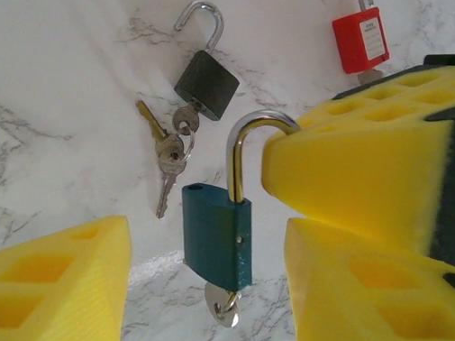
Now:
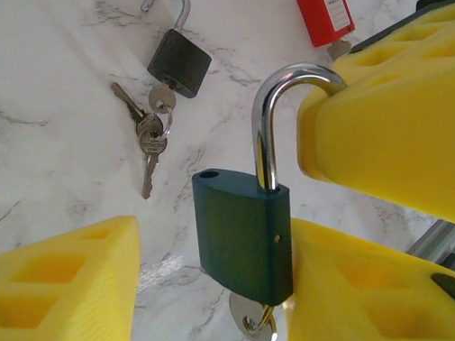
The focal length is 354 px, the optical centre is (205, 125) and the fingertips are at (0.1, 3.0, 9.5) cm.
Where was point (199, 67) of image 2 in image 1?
[225, 90]
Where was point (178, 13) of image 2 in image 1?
[211, 33]
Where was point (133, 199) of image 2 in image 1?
[147, 218]
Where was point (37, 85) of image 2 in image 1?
[65, 99]
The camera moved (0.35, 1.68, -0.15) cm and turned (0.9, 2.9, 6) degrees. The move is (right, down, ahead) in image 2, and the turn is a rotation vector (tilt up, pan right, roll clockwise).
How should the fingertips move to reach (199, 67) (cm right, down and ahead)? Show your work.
Match in image 1: (225, 90)
Lens distortion: small
With the camera's turn undone = (225, 90) rotated by (-0.9, -2.9, -6) degrees = (204, 95)
Shift in y = 95 − 67 = 28 px
Pixels from centre = 95 − 125 = -30 px
Depth = (focal length × move down − pixels from centre × move ahead) ÷ shift = (354 × 1.68 − (-30) × (-0.15)) ÷ 28 = (594.72 − 4.5) ÷ 28 = 590.22 ÷ 28 = 21.1 cm
Right of the camera = (x − centre x) × depth ÷ focal length = (199 − 205) × 21.1 ÷ 354 = -0.4 cm
Down from the camera = (y − centre y) × depth ÷ focal length = (67 − 125) × 21.1 ÷ 354 = -3.5 cm
Offset = (right, down, depth) − fingertips = (-0.4, -3.5, 21.1) − (0.1, 3.0, 9.5) = (-0.5, -6.5, 11.6) cm
Between the fingers? no
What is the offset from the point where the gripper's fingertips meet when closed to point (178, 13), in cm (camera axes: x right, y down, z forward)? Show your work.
Match in image 1: (211, 33)
Lens distortion: small
With the camera's turn undone = (211, 33) rotated by (-0.9, -2.9, -6) degrees = (184, 40)
Shift in y = 40 − 13 = 27 px
Pixels from centre = 40 − 125 = -85 px
Depth = (focal length × move down − pixels from centre × move ahead) ÷ shift = (354 × 1.68 − (-85) × (-0.15)) ÷ 27 = (594.72 − 12.75) ÷ 27 = 581.97 ÷ 27 = 21.6 cm
Right of the camera = (x − centre x) × depth ÷ focal length = (178 − 205) × 21.6 ÷ 354 = -1.6 cm
Down from the camera = (y − centre y) × depth ÷ focal length = (13 − 125) × 21.6 ÷ 354 = -6.8 cm
Offset = (right, down, depth) − fingertips = (-1.6, -6.8, 21.6) − (0.1, 3.0, 9.5) = (-1.7, -9.8, 12.1) cm
Between the fingers? no
